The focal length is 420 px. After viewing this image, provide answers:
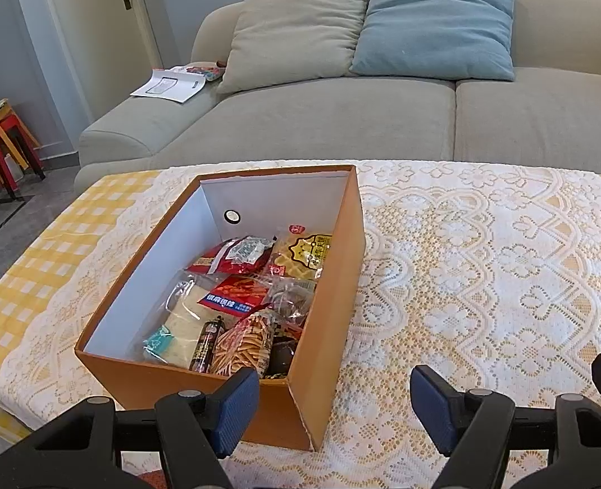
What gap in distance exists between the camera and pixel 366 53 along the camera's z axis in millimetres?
1036

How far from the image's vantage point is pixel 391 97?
0.916 metres

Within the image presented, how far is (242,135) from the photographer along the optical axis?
0.930 meters

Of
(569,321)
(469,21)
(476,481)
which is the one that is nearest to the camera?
(476,481)

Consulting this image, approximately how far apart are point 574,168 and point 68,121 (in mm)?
2575

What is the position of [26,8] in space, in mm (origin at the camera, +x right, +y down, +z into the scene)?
(-1590, -1373, 1727)

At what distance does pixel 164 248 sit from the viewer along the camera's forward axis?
46.4cm

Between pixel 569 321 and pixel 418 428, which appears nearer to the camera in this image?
pixel 418 428

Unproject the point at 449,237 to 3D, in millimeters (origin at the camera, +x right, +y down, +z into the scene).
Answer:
(189, -11, 511)

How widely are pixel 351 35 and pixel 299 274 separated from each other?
2.973 ft

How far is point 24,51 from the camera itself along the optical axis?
6.254 ft

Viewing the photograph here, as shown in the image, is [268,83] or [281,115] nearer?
[281,115]

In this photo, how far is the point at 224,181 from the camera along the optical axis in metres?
0.528

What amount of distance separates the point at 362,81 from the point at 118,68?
2289 millimetres

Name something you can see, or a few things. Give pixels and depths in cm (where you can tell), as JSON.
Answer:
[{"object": "grey sofa", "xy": [442, 125], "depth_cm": 80.4}, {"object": "white lace cloth", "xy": [499, 282]}, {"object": "orange cardboard box", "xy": [336, 293], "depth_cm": 37.0}]

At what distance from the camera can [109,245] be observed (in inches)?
26.57

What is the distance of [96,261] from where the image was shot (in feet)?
2.112

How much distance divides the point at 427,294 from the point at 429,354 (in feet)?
0.274
